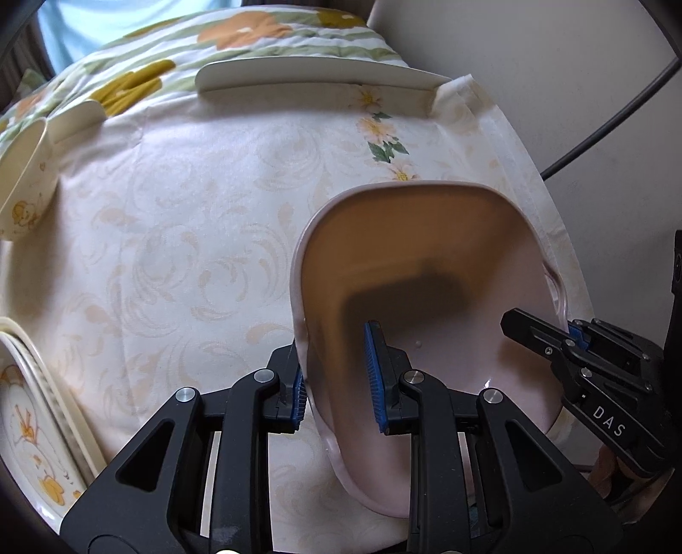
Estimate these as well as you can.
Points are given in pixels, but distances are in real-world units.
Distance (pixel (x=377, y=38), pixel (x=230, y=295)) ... 36.4 inches.
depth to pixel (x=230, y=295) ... 5.4 inches.
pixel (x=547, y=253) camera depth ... 6.5 inches.
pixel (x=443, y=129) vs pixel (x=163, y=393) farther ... Pixel (x=443, y=129).
